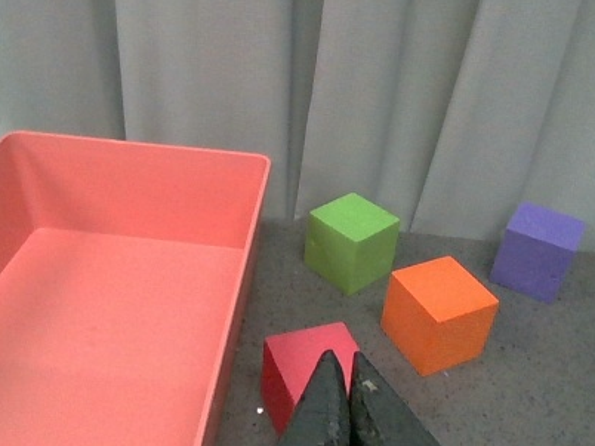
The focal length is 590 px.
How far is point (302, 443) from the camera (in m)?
0.076
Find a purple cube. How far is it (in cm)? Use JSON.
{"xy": [539, 251], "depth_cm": 53.7}
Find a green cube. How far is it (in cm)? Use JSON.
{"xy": [353, 242], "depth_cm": 51.9}
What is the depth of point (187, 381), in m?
0.449
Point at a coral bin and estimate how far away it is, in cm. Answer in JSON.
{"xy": [163, 347], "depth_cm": 47.7}
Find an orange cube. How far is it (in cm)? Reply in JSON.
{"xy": [440, 313], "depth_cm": 44.0}
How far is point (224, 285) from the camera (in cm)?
54.7
